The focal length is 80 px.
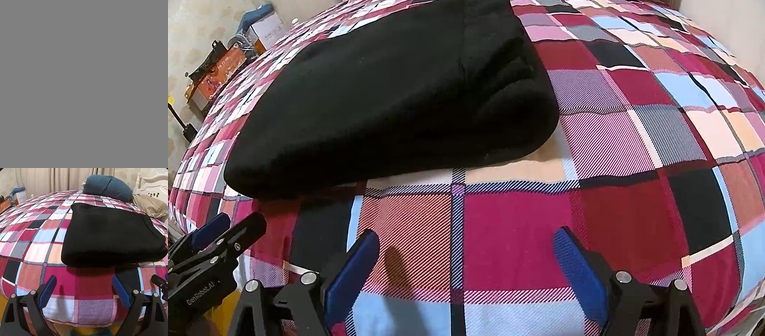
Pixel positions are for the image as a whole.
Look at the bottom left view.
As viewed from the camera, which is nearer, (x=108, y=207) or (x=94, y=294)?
(x=94, y=294)

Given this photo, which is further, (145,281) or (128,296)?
(145,281)

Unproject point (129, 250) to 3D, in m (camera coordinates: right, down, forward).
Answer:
(0.075, -0.003, 0.117)

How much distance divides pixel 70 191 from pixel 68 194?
0.335m

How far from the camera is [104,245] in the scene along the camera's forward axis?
11.8cm

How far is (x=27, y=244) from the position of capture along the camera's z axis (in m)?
0.176

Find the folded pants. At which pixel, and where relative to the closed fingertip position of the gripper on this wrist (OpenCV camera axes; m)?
[108,235], offset (0.044, -0.068, 0.005)

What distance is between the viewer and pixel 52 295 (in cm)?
11.3

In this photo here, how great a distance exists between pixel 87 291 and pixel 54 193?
1126mm

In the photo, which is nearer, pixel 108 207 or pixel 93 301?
pixel 93 301

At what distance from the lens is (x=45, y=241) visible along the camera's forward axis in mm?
184

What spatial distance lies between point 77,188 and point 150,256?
1634 mm

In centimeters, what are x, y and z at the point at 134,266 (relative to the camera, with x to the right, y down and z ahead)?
(11.2, 3.2, 14.8)

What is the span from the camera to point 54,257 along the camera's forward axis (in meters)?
0.157

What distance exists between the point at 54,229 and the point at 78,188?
4.918 feet

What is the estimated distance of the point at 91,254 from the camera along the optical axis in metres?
0.113

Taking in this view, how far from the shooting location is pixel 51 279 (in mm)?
96

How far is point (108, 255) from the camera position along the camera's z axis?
4.58 inches
